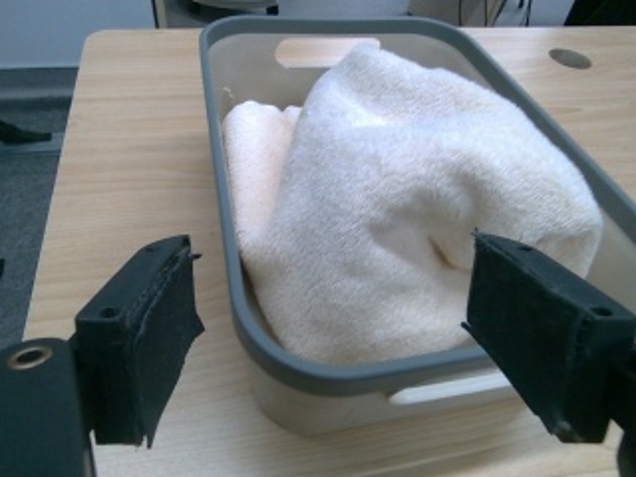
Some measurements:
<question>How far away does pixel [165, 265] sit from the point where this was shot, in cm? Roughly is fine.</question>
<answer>8 cm</answer>
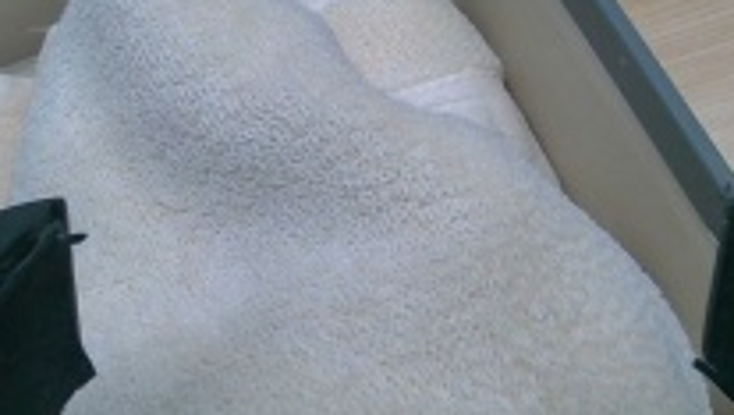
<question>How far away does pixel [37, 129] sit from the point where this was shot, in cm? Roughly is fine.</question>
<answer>16 cm</answer>
